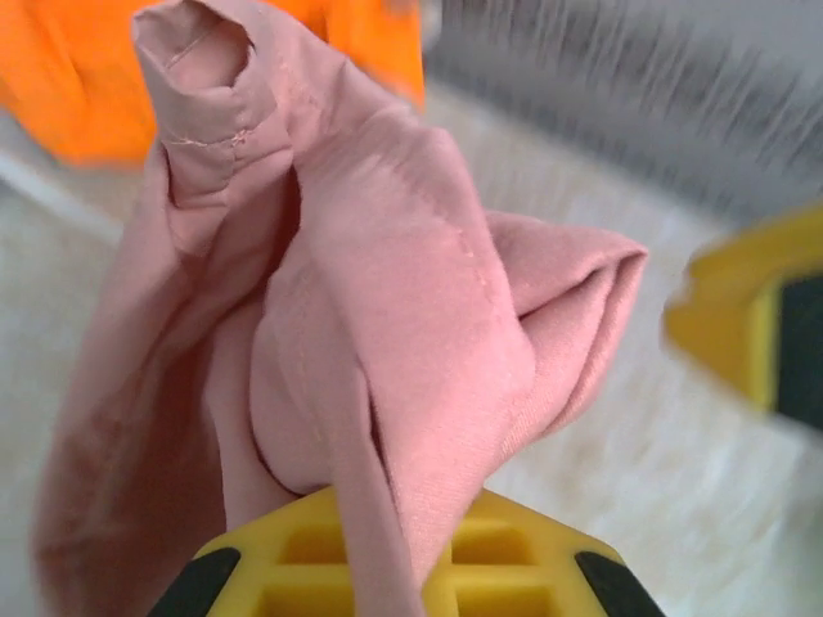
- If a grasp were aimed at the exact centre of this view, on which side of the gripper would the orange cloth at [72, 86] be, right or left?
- left
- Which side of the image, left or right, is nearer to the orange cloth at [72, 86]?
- left
